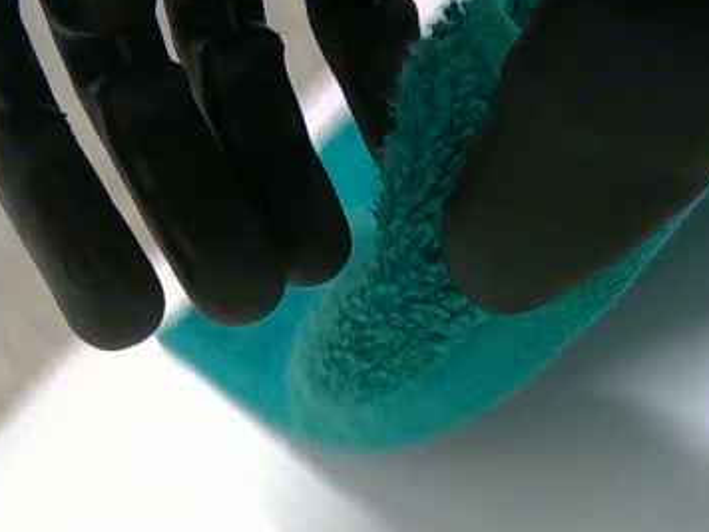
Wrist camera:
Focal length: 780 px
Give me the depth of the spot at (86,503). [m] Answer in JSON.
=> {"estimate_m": 0.382}
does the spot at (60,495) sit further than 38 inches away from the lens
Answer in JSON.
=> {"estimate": false}
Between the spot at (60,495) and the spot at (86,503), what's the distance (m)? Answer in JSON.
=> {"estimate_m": 0.042}
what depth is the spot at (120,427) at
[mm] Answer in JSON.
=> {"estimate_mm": 422}
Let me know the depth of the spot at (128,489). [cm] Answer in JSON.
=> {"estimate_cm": 35.8}
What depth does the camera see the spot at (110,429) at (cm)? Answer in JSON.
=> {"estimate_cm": 43.3}
